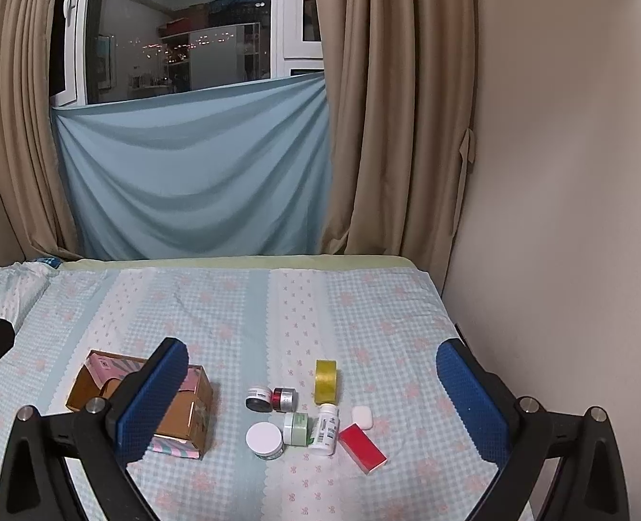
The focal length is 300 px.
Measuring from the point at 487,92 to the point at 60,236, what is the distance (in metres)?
1.93

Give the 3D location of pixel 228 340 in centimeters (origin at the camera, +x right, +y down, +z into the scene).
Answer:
(-23.6, 20.8, 71.4)

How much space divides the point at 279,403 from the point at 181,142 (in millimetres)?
991

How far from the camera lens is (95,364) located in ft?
1.70

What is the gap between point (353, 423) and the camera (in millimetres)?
535

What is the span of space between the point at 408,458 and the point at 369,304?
1.506 feet

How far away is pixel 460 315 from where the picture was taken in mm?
1049

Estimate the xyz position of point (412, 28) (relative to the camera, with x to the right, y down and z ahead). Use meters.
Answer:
(0.313, -0.764, 0.716)

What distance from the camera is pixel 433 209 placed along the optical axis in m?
1.09

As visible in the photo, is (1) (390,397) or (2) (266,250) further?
(2) (266,250)

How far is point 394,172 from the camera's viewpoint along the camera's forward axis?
0.98m

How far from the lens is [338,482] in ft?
1.40

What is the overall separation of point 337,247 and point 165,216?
749 millimetres

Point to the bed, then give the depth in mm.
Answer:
(223, 303), 827 mm

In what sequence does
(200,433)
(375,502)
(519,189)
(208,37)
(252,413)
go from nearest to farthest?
1. (375,502)
2. (200,433)
3. (252,413)
4. (519,189)
5. (208,37)

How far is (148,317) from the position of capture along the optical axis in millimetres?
757

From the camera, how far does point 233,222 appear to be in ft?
3.95
